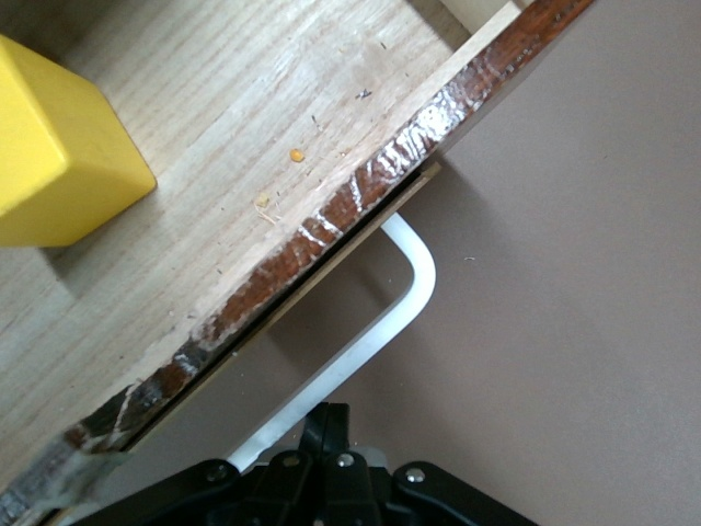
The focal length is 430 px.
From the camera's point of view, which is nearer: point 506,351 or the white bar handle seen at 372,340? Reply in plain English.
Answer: Of the two, point 506,351 and the white bar handle seen at 372,340, the one nearest the camera is the white bar handle seen at 372,340.
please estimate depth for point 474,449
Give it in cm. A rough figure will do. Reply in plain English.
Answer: Relative to the camera, point 474,449 sits at a depth of 29 centimetres.
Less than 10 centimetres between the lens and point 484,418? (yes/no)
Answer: no
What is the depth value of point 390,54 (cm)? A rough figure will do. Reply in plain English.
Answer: The depth of point 390,54 is 17 centimetres.
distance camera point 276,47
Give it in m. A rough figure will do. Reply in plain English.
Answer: The distance from the camera to point 276,47 is 0.18 metres.
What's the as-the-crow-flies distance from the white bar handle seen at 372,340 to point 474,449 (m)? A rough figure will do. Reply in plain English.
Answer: Measured in 3D, the distance from the white bar handle seen at 372,340 to point 474,449 is 0.19 metres.
